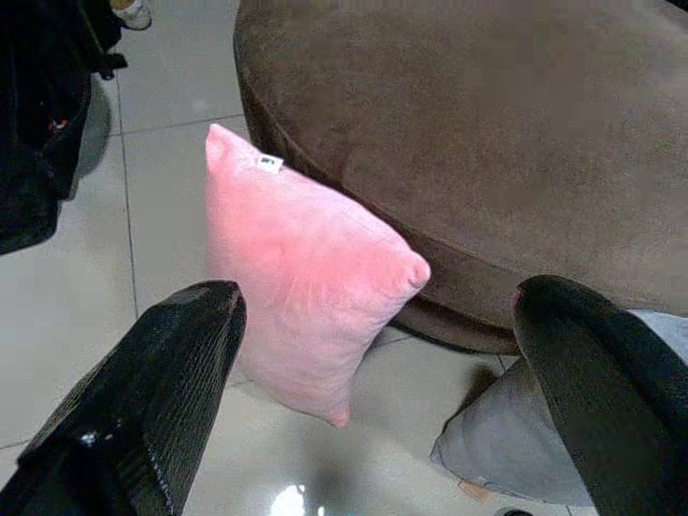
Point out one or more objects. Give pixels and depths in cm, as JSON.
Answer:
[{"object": "pink pillow", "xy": [306, 302], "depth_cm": 41.9}]

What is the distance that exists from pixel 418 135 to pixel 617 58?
265mm

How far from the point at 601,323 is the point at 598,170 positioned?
402mm

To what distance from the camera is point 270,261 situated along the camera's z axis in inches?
16.78

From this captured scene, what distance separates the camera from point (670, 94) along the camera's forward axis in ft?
1.550

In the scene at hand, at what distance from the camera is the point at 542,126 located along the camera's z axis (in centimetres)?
42.7

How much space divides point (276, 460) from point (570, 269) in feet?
1.583

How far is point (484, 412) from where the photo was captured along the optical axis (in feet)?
1.823

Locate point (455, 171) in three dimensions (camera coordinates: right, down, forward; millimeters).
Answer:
(100, -82, 414)

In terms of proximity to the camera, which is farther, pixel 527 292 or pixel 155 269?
pixel 155 269

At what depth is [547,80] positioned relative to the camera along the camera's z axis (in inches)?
17.86

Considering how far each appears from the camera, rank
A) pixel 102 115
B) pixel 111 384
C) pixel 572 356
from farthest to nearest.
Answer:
pixel 102 115 → pixel 572 356 → pixel 111 384

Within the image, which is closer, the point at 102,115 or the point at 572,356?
the point at 572,356

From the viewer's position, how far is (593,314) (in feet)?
0.255

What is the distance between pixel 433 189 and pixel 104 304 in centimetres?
60.1

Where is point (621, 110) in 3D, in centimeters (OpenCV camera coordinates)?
(27.7, -15.1, 44.7)

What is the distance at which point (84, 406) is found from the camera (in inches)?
2.29

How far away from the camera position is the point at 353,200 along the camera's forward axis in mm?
441
